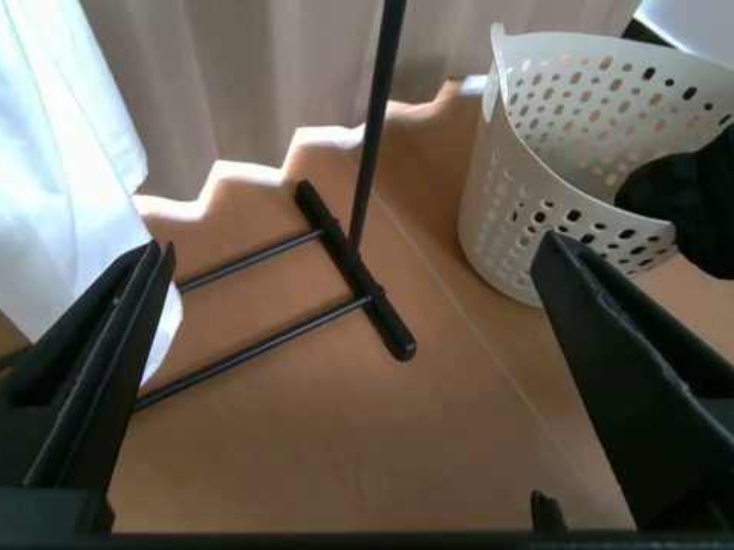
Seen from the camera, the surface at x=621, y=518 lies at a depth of 76 centimeters.
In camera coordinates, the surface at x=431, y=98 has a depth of 115 centimeters.
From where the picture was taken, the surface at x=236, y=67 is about 80 centimeters away.
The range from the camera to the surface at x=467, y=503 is 75 centimeters.
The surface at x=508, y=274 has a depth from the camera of 87 centimeters.
